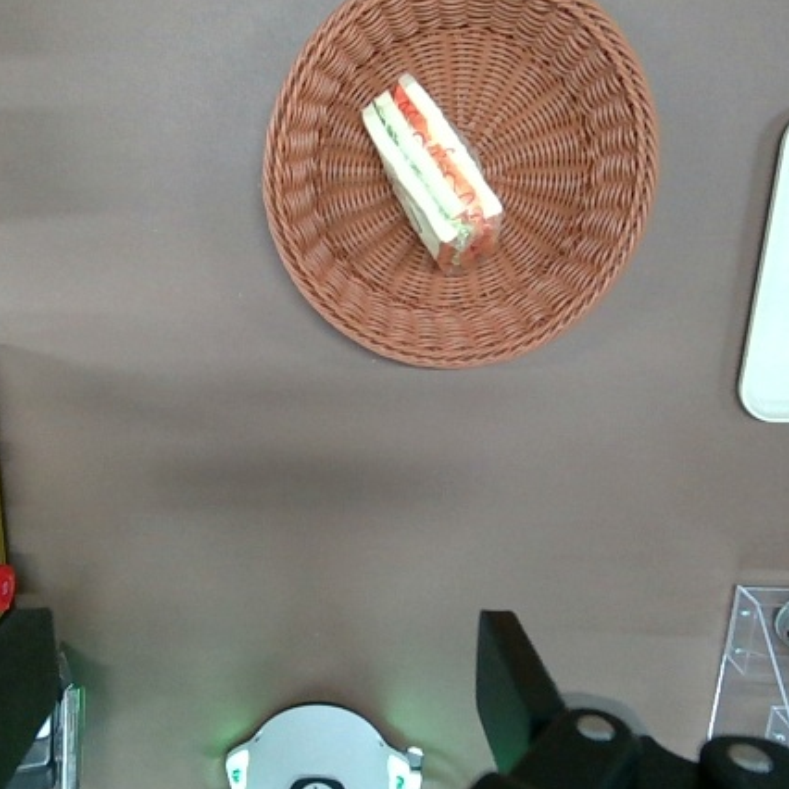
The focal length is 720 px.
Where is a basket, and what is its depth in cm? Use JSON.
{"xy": [560, 254], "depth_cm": 57.9}
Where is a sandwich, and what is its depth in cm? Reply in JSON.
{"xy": [434, 169], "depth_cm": 49.2}
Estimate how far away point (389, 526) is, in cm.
67.3
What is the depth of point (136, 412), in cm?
64.6
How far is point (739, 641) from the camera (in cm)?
69.8
